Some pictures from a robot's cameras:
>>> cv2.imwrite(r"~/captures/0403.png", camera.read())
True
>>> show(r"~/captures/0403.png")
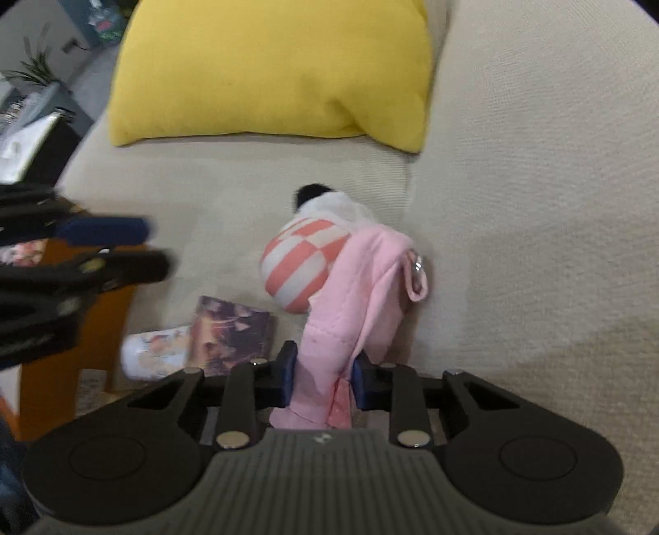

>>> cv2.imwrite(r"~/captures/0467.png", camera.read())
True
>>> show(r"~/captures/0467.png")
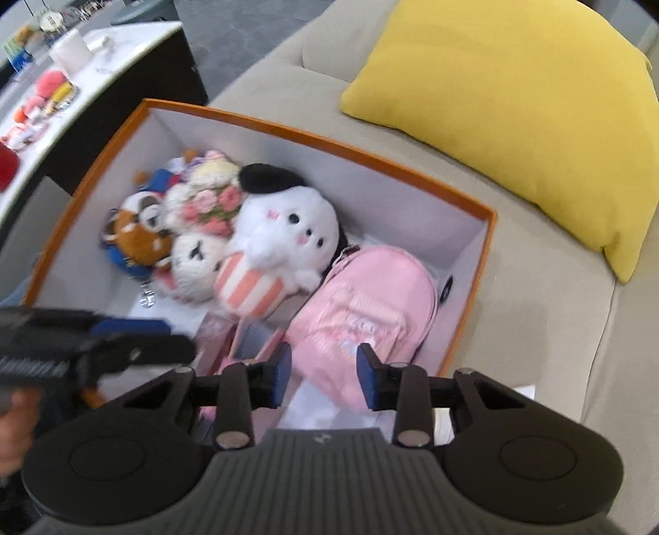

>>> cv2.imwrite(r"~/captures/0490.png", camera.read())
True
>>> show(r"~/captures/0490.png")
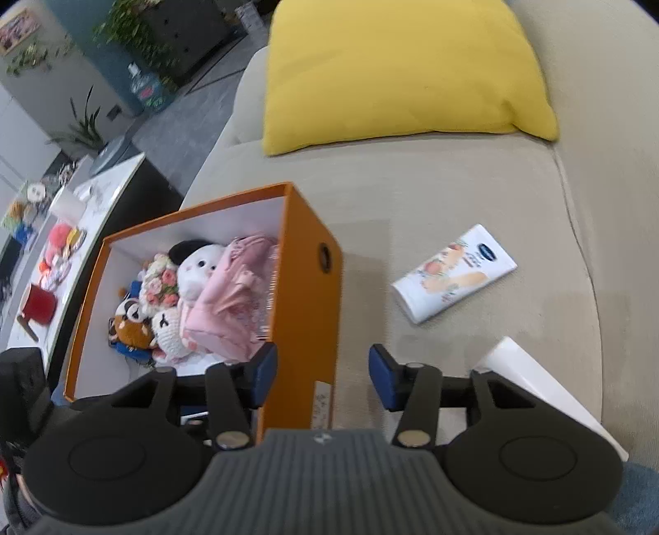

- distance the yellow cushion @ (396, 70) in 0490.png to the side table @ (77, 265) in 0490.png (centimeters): 78
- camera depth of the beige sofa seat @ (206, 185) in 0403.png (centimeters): 26
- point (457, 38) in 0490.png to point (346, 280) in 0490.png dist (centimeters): 30
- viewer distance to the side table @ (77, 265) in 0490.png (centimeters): 59
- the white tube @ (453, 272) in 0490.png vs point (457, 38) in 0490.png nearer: white tube @ (453, 272) in 0490.png
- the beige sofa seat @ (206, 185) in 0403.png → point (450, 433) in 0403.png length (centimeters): 27
